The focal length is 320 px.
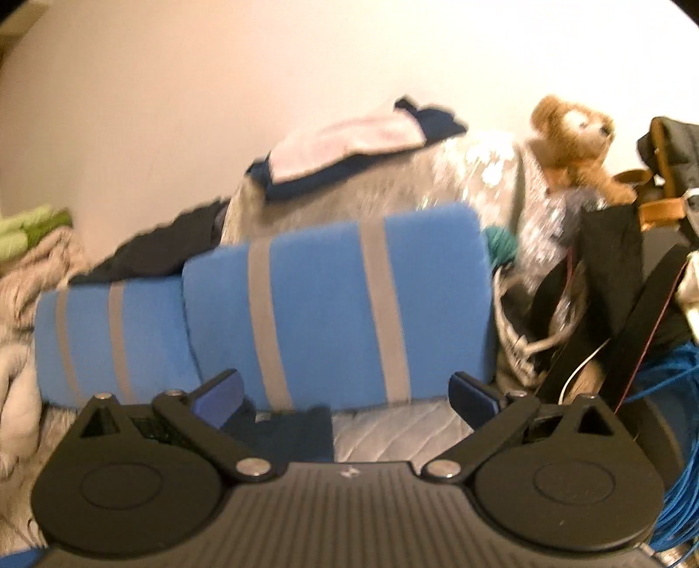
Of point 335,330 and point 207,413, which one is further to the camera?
point 335,330

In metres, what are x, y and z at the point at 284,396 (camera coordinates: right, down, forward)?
(-0.117, 0.188, 0.581)

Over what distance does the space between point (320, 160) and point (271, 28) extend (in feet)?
1.655

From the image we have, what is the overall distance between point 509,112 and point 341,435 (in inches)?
33.92

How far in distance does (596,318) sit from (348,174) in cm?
50.1

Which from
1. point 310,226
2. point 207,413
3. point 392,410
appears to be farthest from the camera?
point 310,226

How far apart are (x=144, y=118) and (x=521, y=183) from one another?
1.048 m

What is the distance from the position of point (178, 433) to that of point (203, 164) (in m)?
0.907

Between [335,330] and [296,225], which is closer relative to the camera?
[335,330]

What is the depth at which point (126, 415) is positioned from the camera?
0.220 feet

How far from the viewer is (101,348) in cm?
59.1

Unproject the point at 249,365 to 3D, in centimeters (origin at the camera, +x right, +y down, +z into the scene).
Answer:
(-18.0, 13.2, 57.8)

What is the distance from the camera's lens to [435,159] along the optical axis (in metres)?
0.587

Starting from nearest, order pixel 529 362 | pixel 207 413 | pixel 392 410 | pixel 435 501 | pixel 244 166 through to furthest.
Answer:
pixel 435 501 < pixel 207 413 < pixel 529 362 < pixel 392 410 < pixel 244 166

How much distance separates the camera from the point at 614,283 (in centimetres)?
36.2

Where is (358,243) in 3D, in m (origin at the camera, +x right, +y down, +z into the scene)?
(0.019, -0.087, 0.547)

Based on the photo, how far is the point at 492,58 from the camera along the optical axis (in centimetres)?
62.4

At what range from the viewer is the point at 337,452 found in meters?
0.497

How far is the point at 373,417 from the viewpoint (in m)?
0.544

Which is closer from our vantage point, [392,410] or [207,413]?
[207,413]

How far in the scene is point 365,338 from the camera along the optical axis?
21.43 inches

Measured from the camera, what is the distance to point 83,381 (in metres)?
0.592

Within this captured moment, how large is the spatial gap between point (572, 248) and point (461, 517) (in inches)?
20.89
